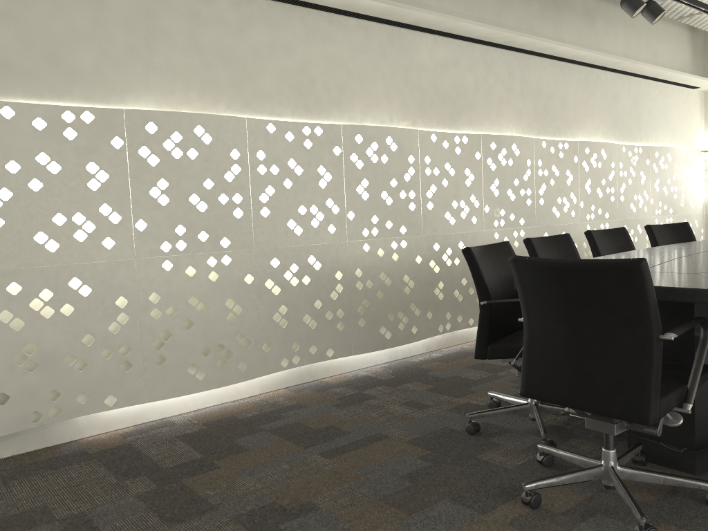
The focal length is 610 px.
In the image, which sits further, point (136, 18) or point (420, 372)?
point (420, 372)

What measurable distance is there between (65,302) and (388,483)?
150 cm

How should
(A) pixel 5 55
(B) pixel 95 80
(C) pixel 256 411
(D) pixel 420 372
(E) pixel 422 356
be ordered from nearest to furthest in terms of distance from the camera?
1. (A) pixel 5 55
2. (B) pixel 95 80
3. (C) pixel 256 411
4. (D) pixel 420 372
5. (E) pixel 422 356

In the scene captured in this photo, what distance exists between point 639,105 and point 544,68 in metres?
1.49

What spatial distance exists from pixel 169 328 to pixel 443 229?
186cm

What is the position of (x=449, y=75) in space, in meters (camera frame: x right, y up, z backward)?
(0.62, 1.24, -4.01)

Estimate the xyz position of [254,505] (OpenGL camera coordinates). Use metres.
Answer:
(-0.32, -0.76, -1.95)

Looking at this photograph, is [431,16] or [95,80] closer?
[95,80]

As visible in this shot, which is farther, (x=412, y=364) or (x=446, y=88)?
(x=446, y=88)

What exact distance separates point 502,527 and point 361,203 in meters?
2.12

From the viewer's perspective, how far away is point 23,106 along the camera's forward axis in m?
2.43

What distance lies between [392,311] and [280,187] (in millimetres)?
1042

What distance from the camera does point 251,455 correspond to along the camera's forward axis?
2.36m

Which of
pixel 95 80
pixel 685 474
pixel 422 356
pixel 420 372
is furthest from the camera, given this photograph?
pixel 422 356

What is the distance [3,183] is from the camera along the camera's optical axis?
2374 millimetres

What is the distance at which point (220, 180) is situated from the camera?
2.95 metres

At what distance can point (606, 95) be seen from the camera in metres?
5.23

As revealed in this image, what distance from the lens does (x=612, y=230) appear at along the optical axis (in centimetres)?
363

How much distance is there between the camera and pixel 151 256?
9.04ft

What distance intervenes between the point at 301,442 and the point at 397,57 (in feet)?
7.82

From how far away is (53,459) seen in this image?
242 cm

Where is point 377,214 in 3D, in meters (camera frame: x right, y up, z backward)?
(0.14, 0.30, -3.59)

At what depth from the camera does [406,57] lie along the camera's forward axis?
3.77 metres
